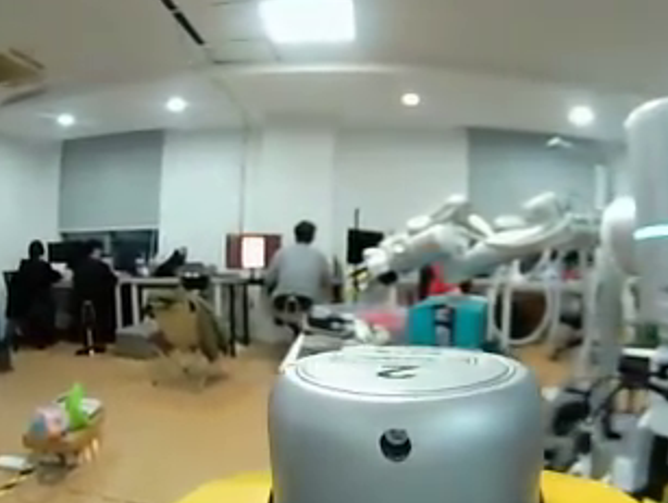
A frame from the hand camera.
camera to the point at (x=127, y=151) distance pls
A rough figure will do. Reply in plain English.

5.0 metres.

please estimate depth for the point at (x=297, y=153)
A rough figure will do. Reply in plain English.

4.8 metres or so.

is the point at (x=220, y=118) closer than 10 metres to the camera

Yes.

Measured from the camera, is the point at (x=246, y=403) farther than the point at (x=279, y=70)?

No.

